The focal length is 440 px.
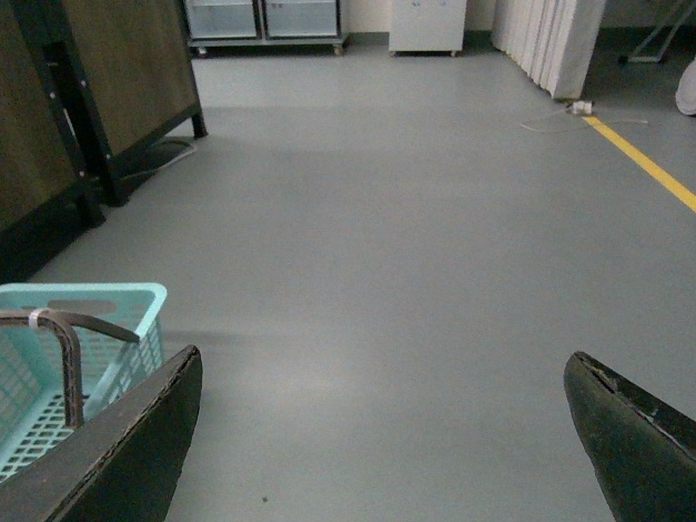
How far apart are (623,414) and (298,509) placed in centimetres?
61.3

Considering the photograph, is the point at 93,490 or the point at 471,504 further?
the point at 471,504

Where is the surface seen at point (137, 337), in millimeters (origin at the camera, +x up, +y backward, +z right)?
(-99, -571, -275)

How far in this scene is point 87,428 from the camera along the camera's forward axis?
7.0cm

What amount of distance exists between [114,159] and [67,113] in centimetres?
16.2

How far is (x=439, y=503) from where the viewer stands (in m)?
0.591

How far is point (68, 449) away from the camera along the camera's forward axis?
6.7cm

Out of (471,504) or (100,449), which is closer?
(100,449)

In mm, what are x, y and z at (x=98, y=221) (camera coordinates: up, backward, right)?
(112, -1251, -712)

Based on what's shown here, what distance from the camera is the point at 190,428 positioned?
9.1cm

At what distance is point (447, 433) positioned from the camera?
680mm

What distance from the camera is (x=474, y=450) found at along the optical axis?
652 mm

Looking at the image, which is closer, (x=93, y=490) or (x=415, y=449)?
(x=93, y=490)

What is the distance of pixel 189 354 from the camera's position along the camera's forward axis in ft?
0.300

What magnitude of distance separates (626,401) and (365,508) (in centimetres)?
59.9

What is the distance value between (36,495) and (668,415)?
9.9 centimetres

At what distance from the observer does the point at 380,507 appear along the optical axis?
591mm

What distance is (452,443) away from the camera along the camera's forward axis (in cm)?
66.5

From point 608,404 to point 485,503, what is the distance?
60.0 cm

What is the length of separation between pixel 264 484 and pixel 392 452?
0.191 m

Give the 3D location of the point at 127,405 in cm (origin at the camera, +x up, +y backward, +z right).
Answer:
(-2.5, -7.6, -3.8)
